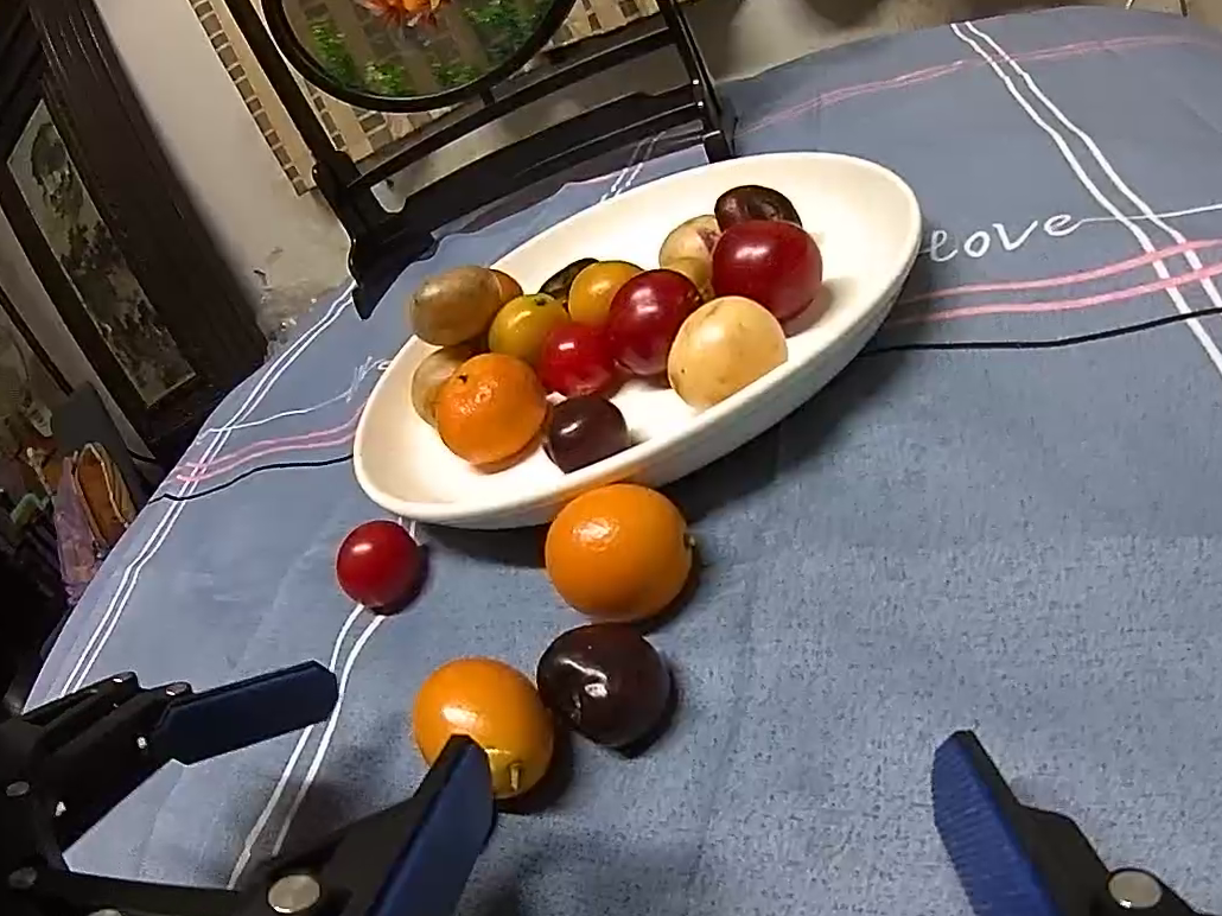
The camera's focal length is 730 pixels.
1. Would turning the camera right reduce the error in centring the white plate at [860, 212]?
Yes
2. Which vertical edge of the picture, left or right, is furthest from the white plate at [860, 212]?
Left
